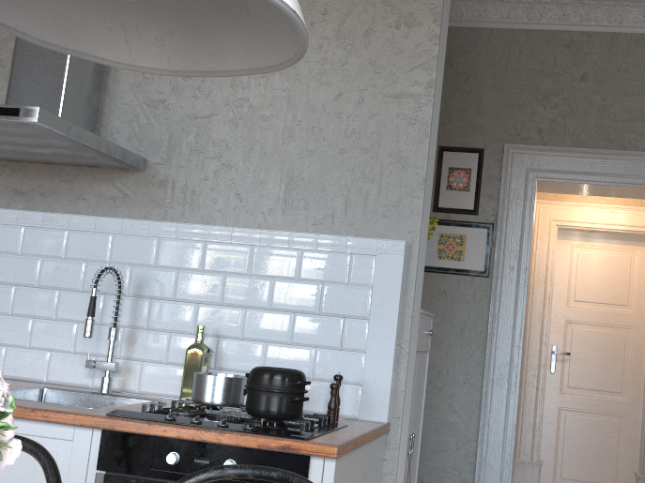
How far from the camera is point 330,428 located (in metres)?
2.62

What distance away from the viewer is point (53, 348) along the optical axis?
11.0ft

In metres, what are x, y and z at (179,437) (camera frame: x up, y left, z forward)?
(-0.55, 0.40, 2.38)

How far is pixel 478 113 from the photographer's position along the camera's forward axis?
16.6 feet

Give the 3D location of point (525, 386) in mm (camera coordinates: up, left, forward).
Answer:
(-1161, -1613, 6500)

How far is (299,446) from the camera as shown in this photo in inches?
90.2

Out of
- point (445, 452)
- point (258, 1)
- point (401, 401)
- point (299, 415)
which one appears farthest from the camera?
point (445, 452)

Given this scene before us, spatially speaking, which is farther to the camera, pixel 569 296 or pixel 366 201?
pixel 569 296

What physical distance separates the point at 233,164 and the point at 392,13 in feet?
2.80

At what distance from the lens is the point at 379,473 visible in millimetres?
2934

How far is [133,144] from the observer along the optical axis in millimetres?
3418

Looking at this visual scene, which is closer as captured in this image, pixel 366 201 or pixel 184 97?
pixel 366 201

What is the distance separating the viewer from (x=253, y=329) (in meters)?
3.14

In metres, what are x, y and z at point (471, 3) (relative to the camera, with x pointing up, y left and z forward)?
(1.48, -0.93, 5.11)

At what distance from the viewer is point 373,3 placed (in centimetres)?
323

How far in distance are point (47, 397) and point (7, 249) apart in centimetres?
66

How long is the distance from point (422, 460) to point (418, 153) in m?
2.42

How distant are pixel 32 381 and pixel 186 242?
0.80 meters

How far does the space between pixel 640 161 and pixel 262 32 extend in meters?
4.26

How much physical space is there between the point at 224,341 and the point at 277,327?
21 centimetres

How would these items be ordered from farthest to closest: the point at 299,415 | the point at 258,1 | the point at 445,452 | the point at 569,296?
the point at 569,296
the point at 445,452
the point at 299,415
the point at 258,1

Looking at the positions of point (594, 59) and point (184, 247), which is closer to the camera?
point (184, 247)

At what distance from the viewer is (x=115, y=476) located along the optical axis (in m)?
2.44
